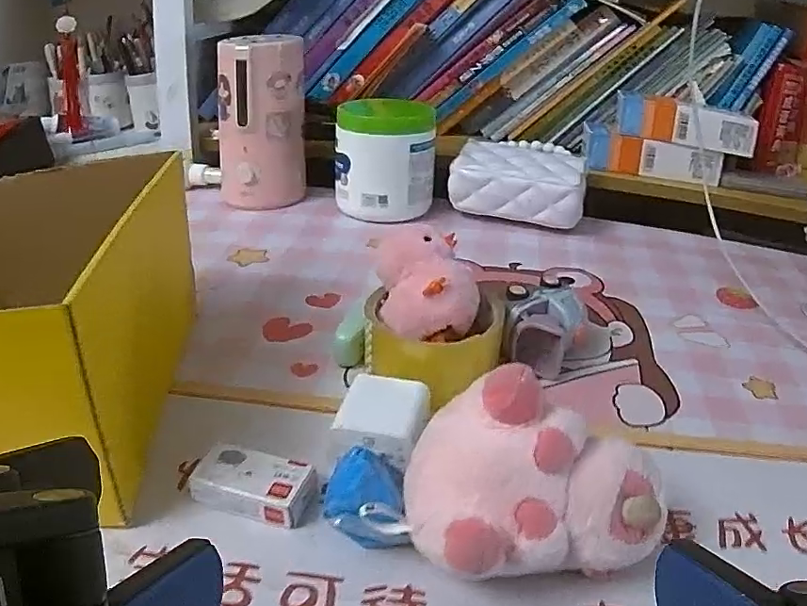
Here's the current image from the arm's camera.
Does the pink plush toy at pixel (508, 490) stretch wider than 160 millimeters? no
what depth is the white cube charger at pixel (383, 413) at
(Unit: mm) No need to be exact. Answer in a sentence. The white cube charger at pixel (383, 413) sits 350 millimeters from the camera.
